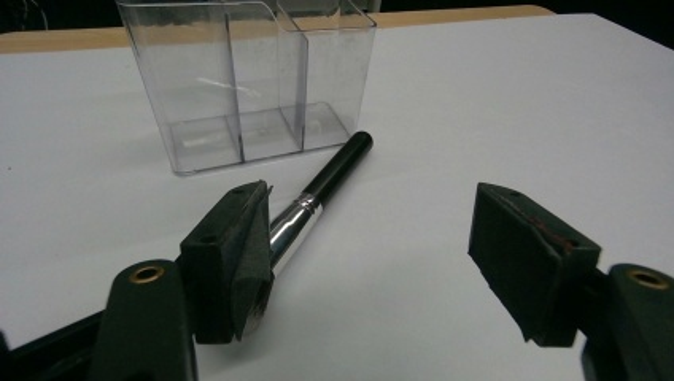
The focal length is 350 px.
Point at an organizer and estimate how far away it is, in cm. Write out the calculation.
Position in the image: (253, 65)
Edge pixels: (145, 87), (363, 87)
Size in the image = 363 - 145 = 218 px
Actual size ~ 12.3 cm
Depth = focal length * actual size / size in the image = 350 * 12.3 / 218 = 19.7 cm
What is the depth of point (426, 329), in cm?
16.1
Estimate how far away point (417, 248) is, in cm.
19.4
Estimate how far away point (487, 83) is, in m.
0.353
